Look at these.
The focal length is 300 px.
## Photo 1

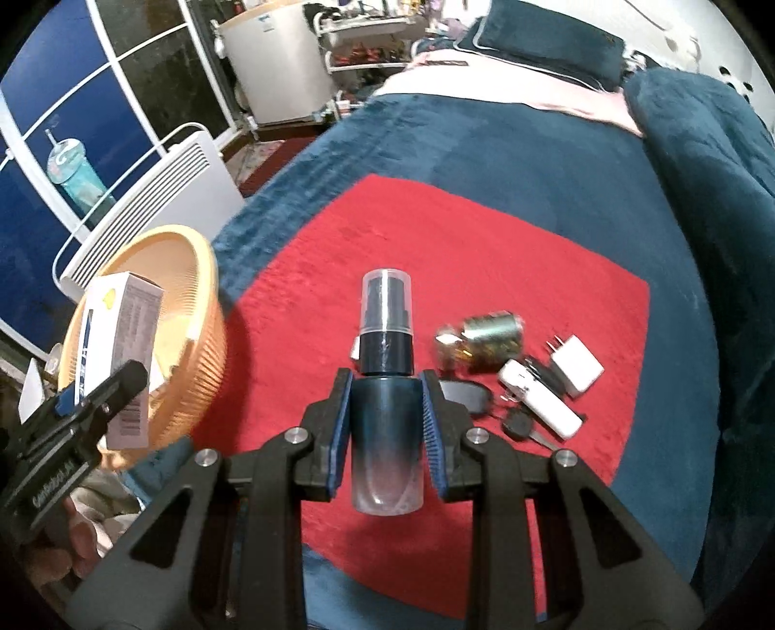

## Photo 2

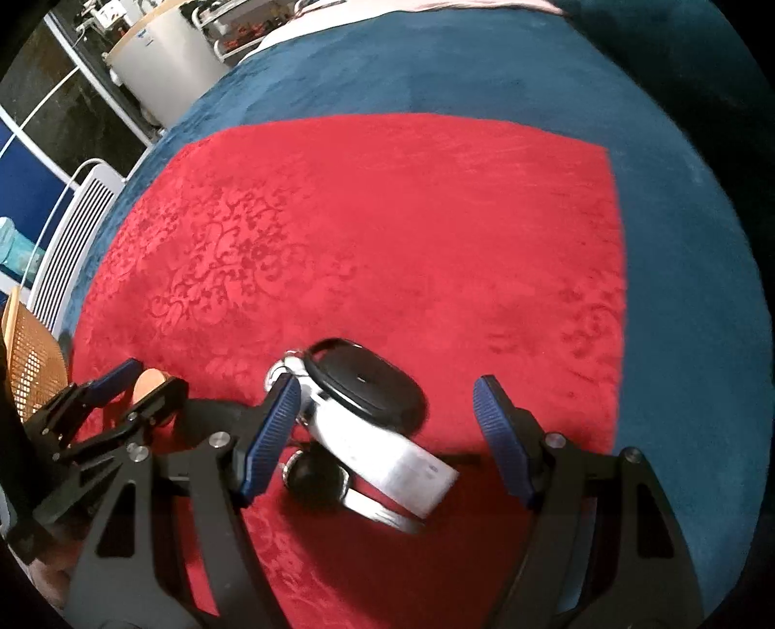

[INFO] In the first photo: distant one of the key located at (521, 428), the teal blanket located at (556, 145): The teal blanket
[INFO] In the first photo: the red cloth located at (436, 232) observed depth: 35.3 cm
